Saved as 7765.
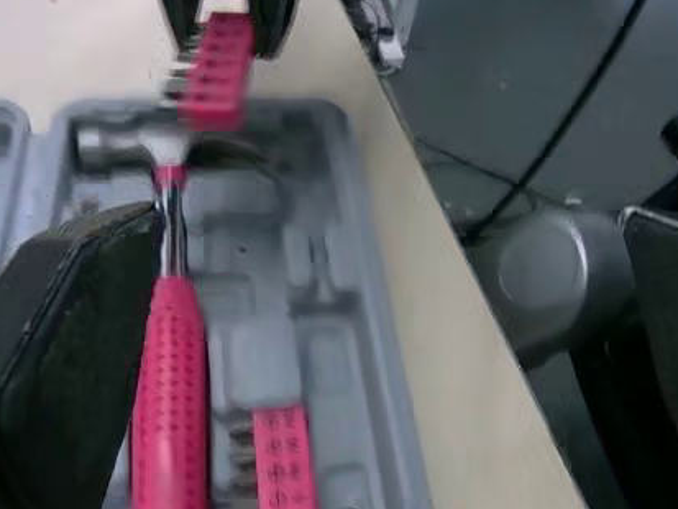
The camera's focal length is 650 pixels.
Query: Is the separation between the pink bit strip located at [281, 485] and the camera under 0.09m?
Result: No
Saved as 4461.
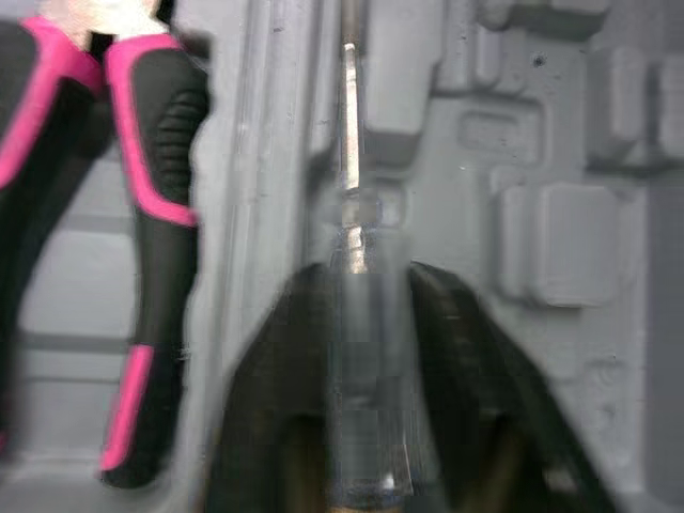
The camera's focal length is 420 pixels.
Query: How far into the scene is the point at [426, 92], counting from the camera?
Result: It's roughly 0.110m from the lens.
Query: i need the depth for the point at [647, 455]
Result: Estimated at 0.117m.
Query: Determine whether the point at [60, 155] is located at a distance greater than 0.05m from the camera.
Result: Yes
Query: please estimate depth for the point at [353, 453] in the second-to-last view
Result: It's about 0.197m away.
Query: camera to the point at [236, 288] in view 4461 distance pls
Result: About 0.096m.
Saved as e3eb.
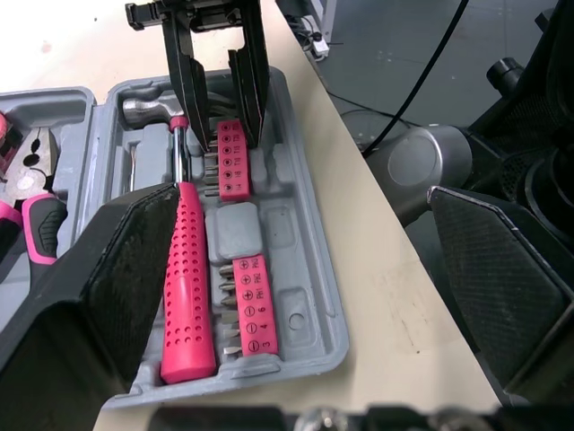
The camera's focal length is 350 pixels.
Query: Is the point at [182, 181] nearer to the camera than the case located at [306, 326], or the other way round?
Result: That's the case located at [306, 326].
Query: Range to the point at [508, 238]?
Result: I'd say 0.067m.
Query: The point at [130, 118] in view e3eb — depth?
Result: I'd estimate 0.225m.
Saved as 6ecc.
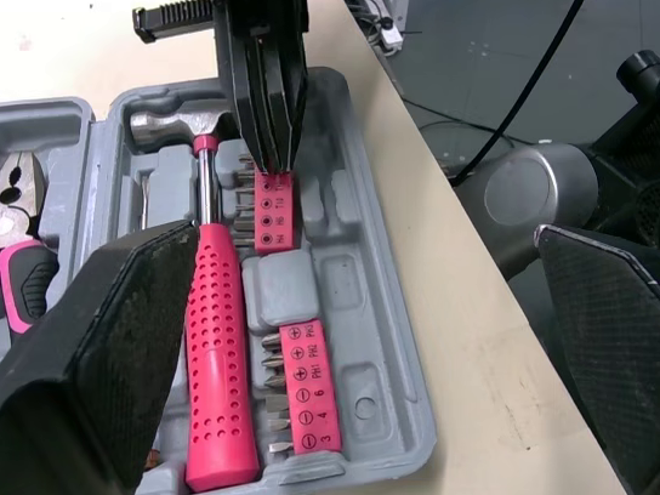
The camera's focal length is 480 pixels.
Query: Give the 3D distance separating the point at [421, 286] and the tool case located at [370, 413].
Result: The distance is about 0.060m.
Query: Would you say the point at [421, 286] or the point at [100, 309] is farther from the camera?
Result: Farther: the point at [421, 286]
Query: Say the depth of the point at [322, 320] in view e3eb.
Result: 0.165m, roughly.
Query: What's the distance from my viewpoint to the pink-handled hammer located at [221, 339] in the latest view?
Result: 0.174m or so.
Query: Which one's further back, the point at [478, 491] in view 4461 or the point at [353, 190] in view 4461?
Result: That's the point at [353, 190] in view 4461.
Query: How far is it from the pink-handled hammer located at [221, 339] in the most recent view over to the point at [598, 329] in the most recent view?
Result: About 0.130m, straight-line.
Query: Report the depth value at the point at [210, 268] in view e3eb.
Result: Maybe 0.181m.
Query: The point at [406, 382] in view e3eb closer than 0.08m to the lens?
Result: No
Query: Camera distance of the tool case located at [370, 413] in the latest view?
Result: Around 0.165m.
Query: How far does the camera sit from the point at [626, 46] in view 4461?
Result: It's 0.124m away.
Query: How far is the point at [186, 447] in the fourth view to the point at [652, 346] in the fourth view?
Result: Around 0.146m.
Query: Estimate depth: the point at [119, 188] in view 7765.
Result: Close to 0.255m.
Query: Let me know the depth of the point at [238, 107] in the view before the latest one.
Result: That's 0.203m.
